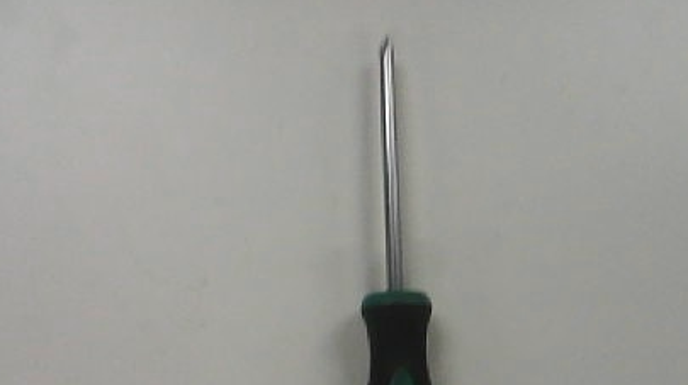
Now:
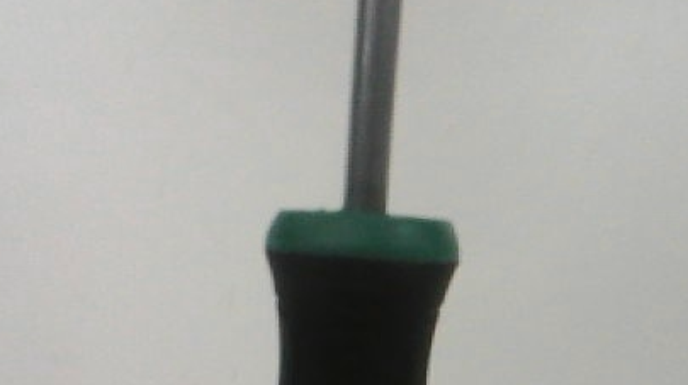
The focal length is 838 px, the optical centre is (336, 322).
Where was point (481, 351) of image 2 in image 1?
[559, 242]
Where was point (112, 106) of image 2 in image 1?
[261, 49]
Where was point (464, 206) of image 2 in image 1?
[544, 124]
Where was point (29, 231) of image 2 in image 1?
[197, 147]
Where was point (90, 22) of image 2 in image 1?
out of view
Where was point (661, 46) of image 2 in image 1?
out of view
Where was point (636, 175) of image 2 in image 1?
out of view
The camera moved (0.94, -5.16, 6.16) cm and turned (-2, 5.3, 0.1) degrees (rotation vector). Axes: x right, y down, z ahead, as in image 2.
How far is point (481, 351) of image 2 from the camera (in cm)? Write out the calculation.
Same point in image 1: (559, 242)
Lens distortion: small
Without the rotation = (559, 242) rotated by (2, -5.3, -0.1) degrees = (478, 214)
Parallax in y = 214 - 351 = -137 px
Pixels from centre = 214 - 322 = -108 px
Depth = (focal length * move down - pixels from centre * move ahead) / parallax = (838 * (-5.16) - (-108) * 6.16) / (-137) = (-4324.08 - (-665.28)) / (-137) = -3658.8 / (-137) = 26.7 cm
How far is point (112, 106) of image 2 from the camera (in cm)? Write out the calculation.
Same point in image 1: (261, 49)
Lens distortion: small
Without the rotation = (261, 49) rotated by (2, -5.3, -0.1) degrees = (180, 13)
Parallax in y = 13 - 106 = -93 px
Pixels from centre = 13 - 322 = -309 px
Depth = (focal length * move down - pixels from centre * move ahead) / parallax = (838 * (-5.16) - (-309) * 6.16) / (-93) = (-4324.08 - (-1903.44)) / (-93) = -2420.64 / (-93) = 26.0 cm
